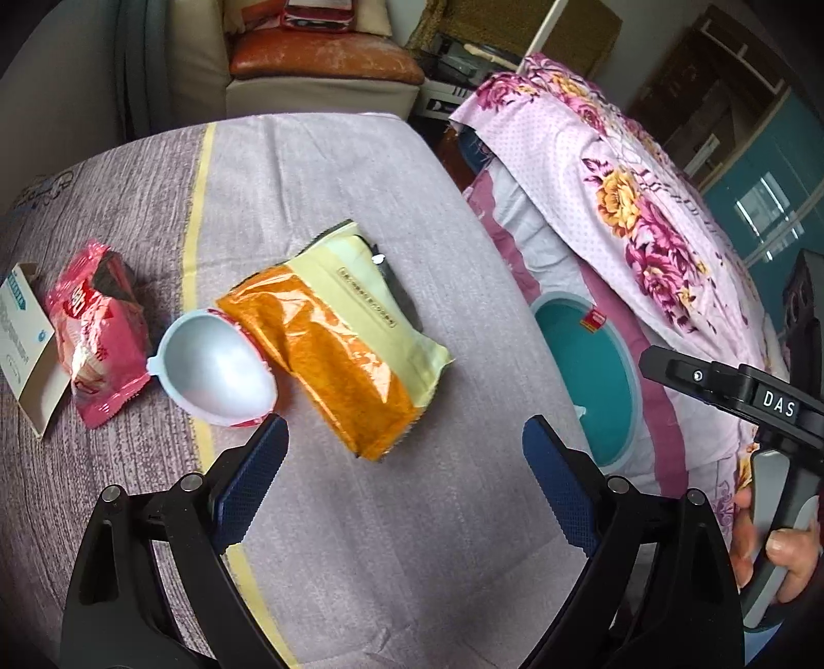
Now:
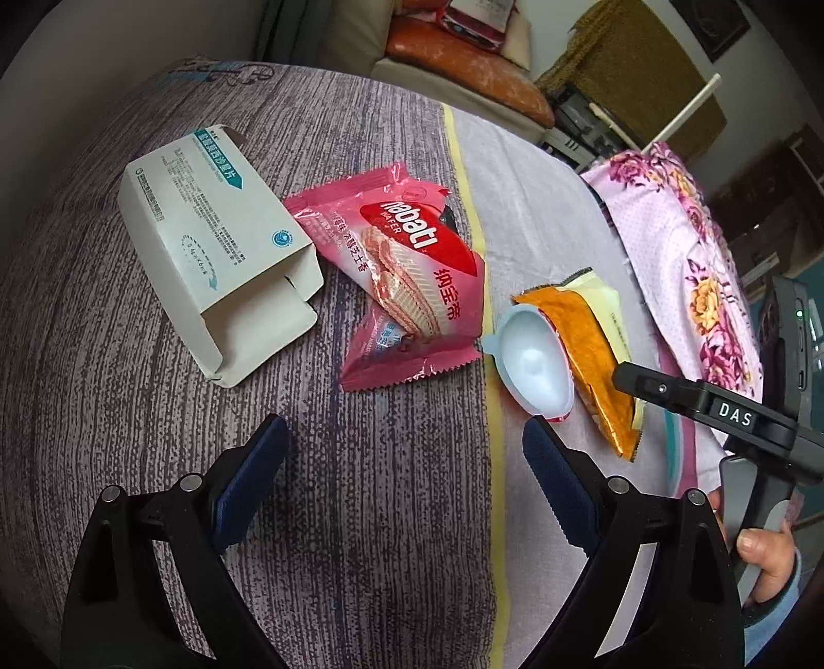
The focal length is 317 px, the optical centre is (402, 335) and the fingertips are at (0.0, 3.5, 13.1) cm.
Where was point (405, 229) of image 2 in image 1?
[72, 303]
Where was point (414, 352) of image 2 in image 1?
[104, 391]
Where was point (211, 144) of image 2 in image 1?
[13, 282]
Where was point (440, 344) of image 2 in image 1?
[111, 380]
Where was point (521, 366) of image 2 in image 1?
[197, 376]
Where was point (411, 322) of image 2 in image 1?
[74, 374]
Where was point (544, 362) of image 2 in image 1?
[231, 362]
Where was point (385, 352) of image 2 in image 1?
[83, 397]
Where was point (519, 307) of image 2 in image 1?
[184, 318]
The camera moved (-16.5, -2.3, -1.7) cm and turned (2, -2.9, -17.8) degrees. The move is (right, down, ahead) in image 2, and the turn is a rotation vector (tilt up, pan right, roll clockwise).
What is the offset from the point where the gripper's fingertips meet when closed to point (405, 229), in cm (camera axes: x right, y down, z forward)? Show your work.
Same point in image 1: (72, 303)
Lens distortion: too large to triangulate
Depth by eye ≈ 12.8 cm
Right of the camera ≈ 0.1 cm
Down from the camera ≈ -4.5 cm
Offset = (right, down, depth) - fingertips = (0.1, -4.5, 12.8) - (0.0, 3.5, 13.1) = (0.1, -8.0, -0.3) cm
Between the fingers? no
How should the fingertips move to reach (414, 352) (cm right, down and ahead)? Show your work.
Same point in image 1: (104, 391)
Lens distortion: too large to triangulate
Depth by eye ≈ 13.4 cm
Right of the camera = (x - centre x) · depth / focal length = (414 - 402) · 13.4 / 317 = 0.5 cm
Down from the camera = (y - centre y) · depth / focal length = (352 - 335) · 13.4 / 317 = 0.7 cm
Offset = (right, down, depth) - fingertips = (0.5, 0.7, 13.4) - (0.0, 3.5, 13.1) = (0.5, -2.8, 0.3) cm
Between the fingers? no
